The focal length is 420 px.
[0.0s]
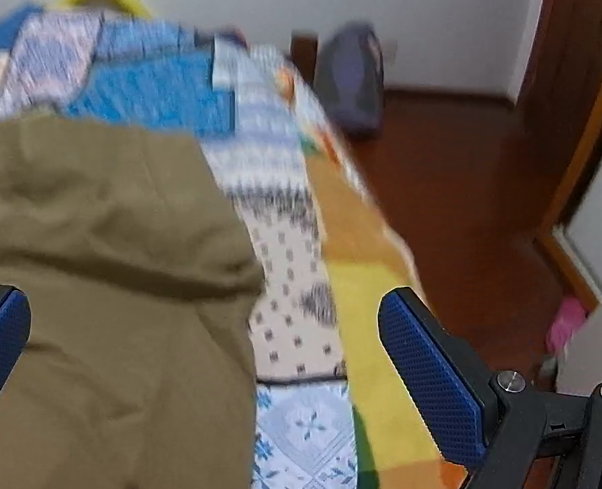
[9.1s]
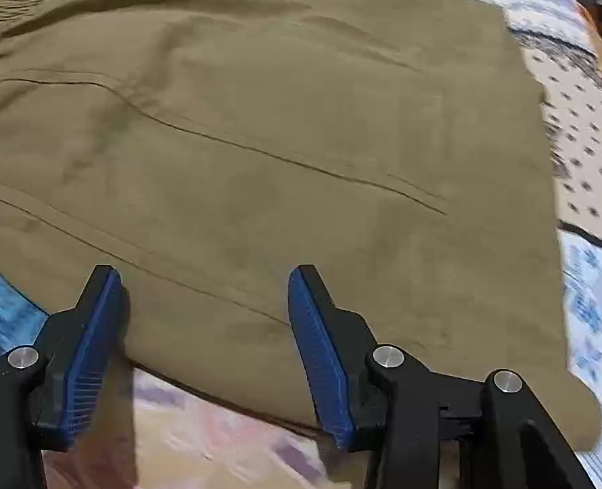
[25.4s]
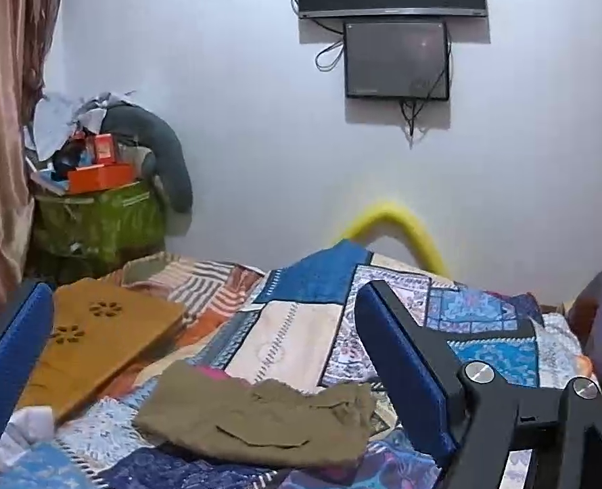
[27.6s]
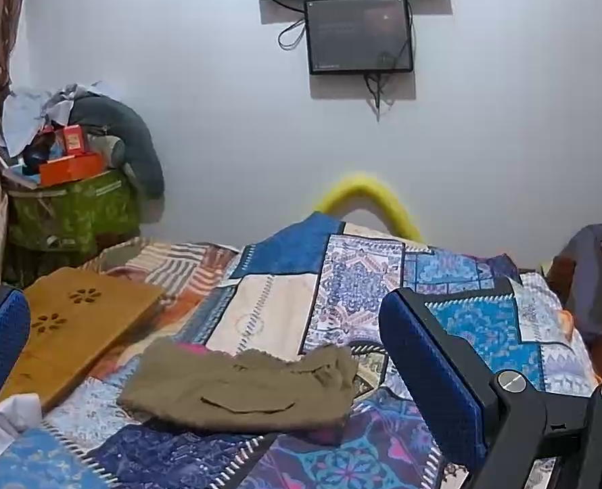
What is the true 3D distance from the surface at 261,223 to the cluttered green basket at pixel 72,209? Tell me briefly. Roughly 80.2 cm in a straight line.
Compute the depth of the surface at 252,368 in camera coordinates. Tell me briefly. 60.3 cm, roughly.
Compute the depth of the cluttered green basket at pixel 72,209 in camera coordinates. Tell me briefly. Maybe 147.8 cm.
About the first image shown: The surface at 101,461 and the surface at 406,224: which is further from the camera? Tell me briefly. Probably the surface at 406,224.
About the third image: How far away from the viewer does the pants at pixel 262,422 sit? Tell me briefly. Around 51.4 cm.
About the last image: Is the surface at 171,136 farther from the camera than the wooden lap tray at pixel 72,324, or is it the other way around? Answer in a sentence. The surface at 171,136 is farther.
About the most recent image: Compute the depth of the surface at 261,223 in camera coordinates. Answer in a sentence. It's roughly 183.3 cm from the lens.
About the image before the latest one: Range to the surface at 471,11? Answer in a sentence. The depth is 126.8 cm.
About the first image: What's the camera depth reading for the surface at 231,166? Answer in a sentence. I'd estimate 44.8 cm.
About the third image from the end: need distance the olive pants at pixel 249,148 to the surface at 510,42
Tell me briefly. About 25.7 cm apart.
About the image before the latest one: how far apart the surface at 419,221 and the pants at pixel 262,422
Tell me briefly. Roughly 128.6 cm.
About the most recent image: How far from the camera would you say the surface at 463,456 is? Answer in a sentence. The depth is 8.7 cm.
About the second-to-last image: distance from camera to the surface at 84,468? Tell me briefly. Around 42.3 cm.
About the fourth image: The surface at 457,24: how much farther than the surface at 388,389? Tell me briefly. Just about 84.7 cm.
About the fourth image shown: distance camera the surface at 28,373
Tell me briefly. Roughly 62.4 cm from the viewpoint.
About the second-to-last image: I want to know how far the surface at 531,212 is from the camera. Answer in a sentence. Its depth is about 150.8 cm.
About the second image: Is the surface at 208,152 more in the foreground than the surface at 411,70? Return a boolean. True
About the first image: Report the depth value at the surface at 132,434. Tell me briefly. Looks like 20.1 cm.
